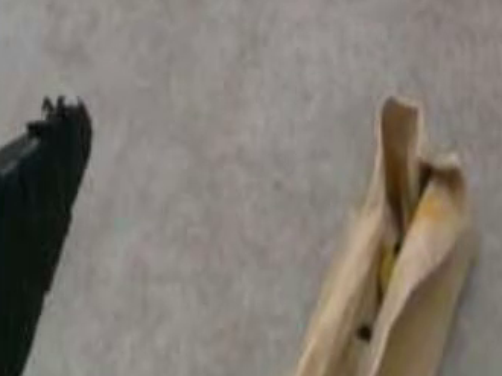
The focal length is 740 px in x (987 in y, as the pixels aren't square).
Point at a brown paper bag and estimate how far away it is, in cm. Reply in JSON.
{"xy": [406, 264], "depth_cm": 36.1}
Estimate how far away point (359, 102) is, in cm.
51.5
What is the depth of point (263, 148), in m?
0.504
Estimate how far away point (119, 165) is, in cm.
51.8
